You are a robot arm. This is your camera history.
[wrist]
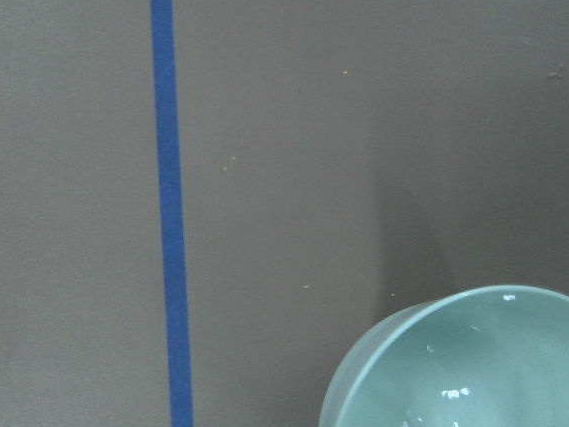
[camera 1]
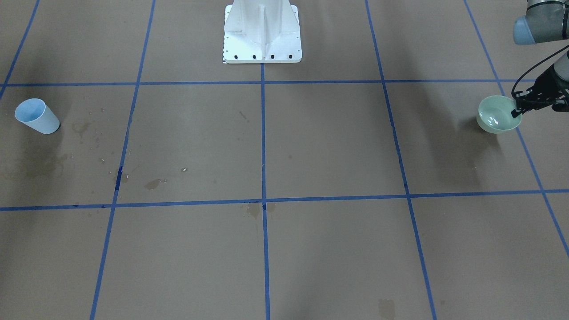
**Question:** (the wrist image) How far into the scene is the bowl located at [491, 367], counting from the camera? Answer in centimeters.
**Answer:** 19.7 cm

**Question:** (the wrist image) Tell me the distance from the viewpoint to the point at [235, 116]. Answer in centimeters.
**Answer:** 21.8 cm

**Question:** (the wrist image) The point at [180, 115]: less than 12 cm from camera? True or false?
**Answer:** false

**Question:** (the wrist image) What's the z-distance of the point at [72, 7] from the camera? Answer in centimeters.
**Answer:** 21.8 cm

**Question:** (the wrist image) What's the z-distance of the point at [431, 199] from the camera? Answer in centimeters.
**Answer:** 21.8 cm

